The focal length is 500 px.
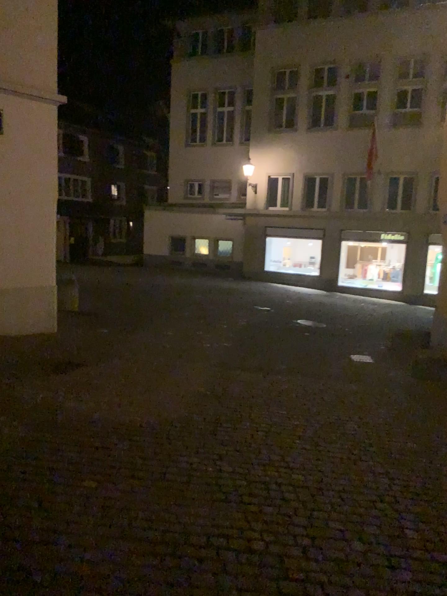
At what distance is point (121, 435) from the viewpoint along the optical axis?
13.1ft

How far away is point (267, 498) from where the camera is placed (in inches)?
124

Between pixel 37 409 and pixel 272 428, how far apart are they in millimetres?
2097

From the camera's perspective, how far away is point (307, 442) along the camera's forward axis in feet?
13.8

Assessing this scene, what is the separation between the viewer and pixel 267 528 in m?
2.80

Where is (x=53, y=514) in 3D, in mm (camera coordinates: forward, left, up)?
(2762, 942, -1243)

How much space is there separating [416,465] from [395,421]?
3.35 feet

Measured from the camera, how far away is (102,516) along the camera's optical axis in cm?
277

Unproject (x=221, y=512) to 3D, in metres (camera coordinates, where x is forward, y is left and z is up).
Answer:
(2.93, 0.01, -1.30)

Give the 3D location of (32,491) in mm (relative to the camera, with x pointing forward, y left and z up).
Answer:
(3004, 1151, -1211)

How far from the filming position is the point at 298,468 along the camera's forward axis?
144 inches

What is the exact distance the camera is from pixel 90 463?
344 centimetres

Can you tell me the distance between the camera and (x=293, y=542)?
268 cm

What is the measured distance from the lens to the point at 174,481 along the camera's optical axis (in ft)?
10.7
